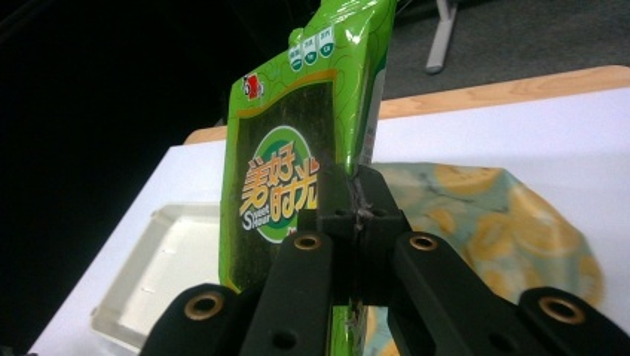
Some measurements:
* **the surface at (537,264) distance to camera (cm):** 20.8
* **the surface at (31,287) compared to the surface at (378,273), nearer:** surface at (378,273)
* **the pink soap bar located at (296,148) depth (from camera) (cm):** not in view
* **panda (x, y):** no panda visible
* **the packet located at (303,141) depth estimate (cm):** 12.9
